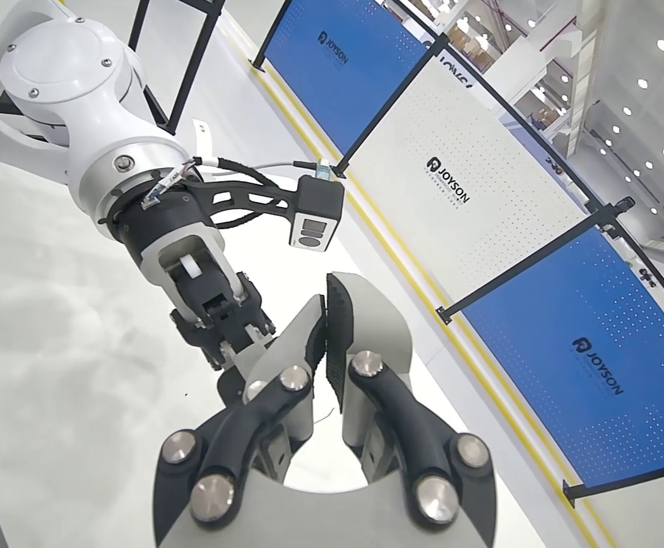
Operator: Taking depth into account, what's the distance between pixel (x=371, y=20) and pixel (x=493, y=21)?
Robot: 4.42 metres
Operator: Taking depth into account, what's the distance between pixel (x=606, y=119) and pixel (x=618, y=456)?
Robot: 5.91 metres
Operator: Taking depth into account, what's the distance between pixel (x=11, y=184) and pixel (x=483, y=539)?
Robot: 0.46 metres
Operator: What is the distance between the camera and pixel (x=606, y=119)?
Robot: 4.96 metres
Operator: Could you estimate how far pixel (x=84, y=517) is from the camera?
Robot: 0.22 metres
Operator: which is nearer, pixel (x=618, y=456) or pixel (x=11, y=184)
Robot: pixel (x=11, y=184)
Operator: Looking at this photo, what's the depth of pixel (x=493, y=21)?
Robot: 4.45 metres
